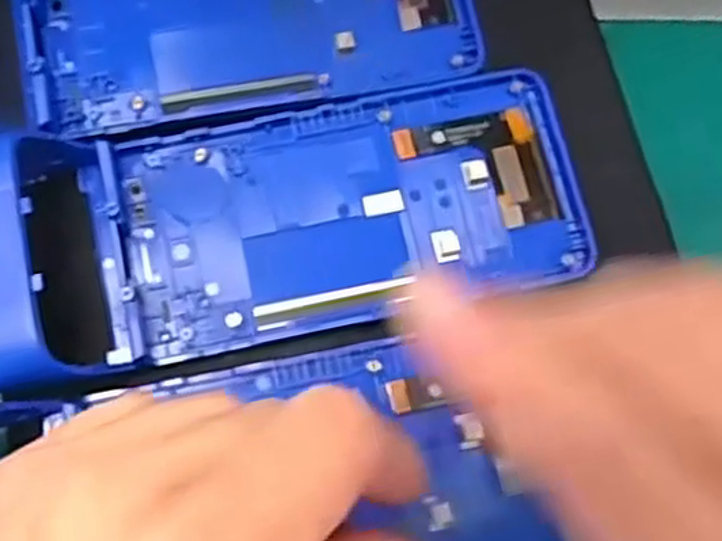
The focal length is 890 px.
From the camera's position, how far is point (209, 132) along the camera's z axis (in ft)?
1.047

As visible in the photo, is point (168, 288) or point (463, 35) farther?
point (463, 35)

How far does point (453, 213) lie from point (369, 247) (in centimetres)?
3.4

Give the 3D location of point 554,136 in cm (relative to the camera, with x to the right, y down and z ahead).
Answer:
(7.1, -5.0, 33.9)

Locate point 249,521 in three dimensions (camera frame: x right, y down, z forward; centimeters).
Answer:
(-1.7, 3.7, 13.3)

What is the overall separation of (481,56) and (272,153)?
0.089 m

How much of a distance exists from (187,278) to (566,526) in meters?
0.191

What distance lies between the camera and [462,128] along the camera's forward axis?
332 mm

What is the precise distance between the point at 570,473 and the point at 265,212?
19.2 cm

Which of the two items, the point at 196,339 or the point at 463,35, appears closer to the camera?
the point at 196,339

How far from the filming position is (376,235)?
0.324m

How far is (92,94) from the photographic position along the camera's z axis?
31.6 cm

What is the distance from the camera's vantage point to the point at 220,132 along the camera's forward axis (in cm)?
31.9

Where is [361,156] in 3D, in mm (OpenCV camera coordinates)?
(0, -42, 325)

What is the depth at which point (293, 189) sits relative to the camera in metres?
0.321

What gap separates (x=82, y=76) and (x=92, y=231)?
0.058 metres

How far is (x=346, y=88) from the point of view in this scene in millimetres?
328

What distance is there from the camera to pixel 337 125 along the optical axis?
1.068 ft

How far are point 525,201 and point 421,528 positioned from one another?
0.179 meters

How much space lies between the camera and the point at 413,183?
0.328 meters
